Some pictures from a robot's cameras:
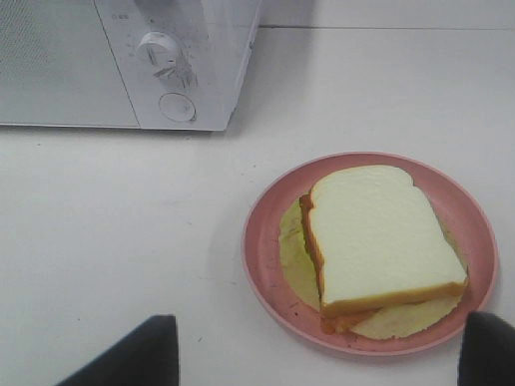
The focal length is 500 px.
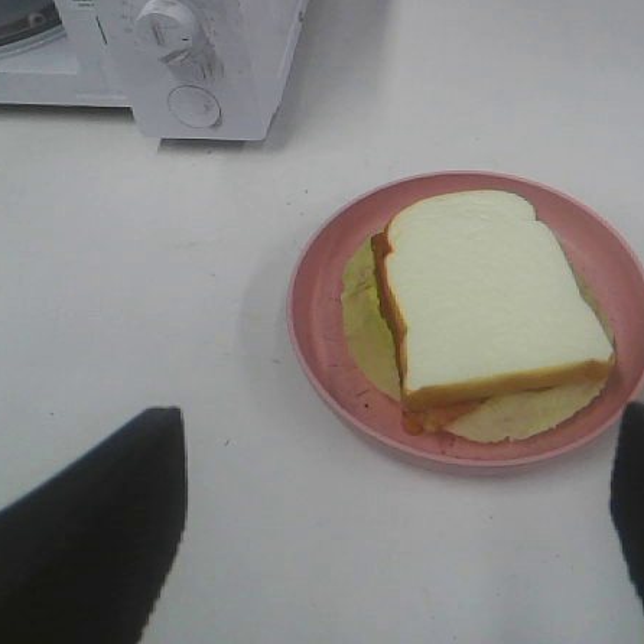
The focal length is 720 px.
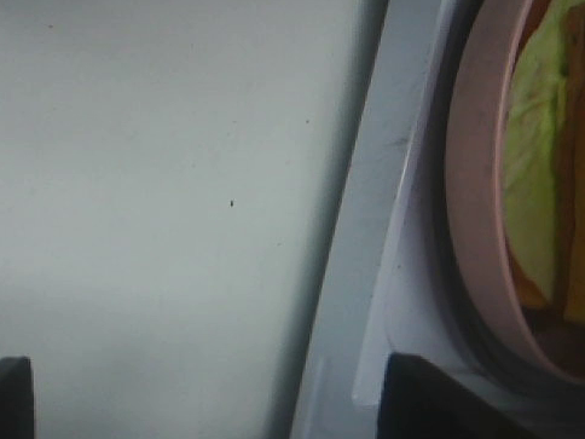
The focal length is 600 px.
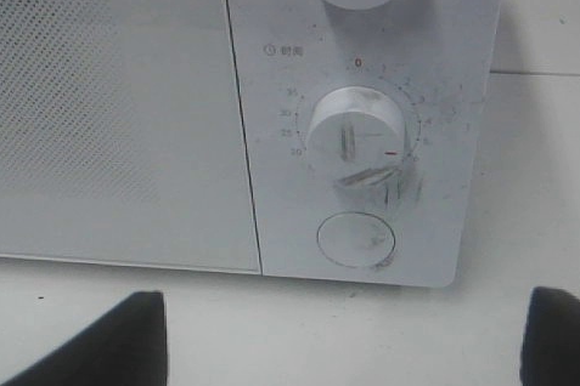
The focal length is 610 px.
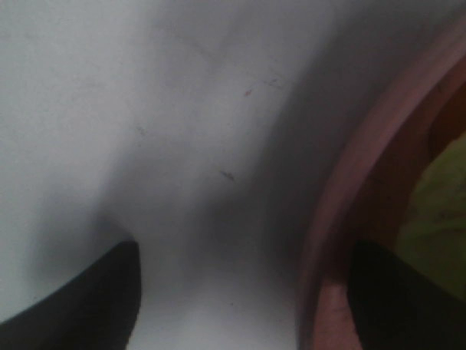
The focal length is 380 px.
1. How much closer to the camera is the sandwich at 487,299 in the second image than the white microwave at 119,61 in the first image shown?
3.3 in
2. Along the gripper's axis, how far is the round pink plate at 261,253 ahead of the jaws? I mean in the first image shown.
11.4 in
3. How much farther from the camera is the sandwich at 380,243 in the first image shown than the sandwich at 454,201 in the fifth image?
11.1 in
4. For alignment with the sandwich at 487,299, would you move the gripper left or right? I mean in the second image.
right
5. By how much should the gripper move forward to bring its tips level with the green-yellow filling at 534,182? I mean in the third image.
5.1 in
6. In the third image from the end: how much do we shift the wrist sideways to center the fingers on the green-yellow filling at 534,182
right by 5.2 in
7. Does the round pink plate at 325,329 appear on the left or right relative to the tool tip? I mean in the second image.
left
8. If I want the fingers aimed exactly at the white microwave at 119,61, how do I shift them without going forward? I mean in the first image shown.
left by 7.0 in, up by 1.7 in
